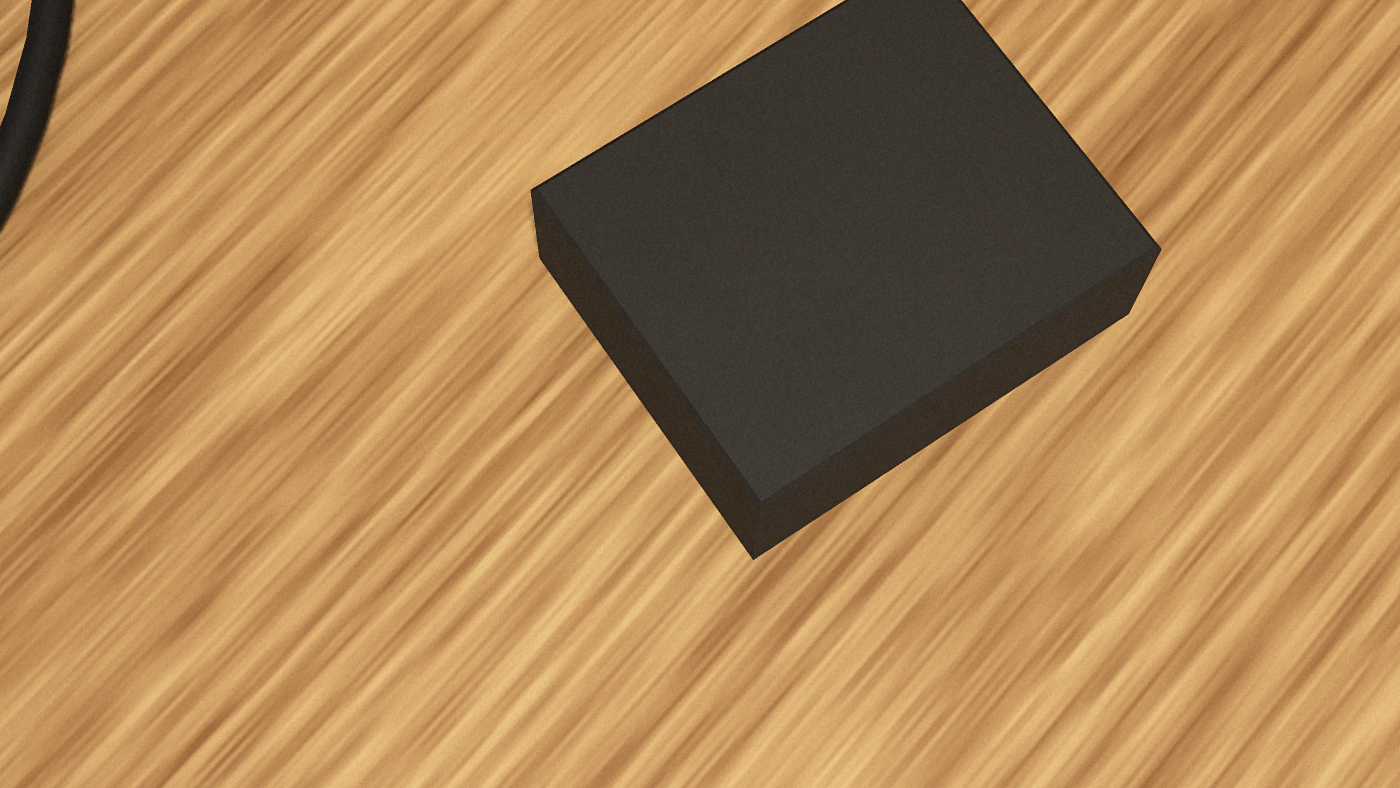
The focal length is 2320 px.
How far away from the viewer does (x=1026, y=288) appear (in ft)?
1.088

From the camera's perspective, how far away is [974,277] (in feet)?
1.090

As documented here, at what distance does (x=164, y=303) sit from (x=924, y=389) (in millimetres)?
119

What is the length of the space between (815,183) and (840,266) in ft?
0.044

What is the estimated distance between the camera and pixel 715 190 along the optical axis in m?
0.336

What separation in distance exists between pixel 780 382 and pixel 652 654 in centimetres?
4.6

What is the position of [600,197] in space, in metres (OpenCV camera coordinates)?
(-0.014, -0.028, 0.336)

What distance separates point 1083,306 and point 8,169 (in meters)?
0.165

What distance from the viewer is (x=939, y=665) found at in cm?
34.1

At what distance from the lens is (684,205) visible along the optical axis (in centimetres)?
33.5

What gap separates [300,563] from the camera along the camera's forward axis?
0.345m

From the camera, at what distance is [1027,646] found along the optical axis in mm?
342

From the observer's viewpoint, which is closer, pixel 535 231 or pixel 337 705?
pixel 337 705

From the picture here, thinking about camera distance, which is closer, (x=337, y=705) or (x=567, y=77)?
(x=337, y=705)

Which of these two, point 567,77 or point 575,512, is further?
point 567,77

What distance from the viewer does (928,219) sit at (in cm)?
33.5

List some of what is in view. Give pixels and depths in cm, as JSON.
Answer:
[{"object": "box", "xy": [839, 255], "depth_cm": 33.3}]

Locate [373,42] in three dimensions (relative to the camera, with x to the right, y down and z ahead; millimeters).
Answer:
(-53, -57, 374)
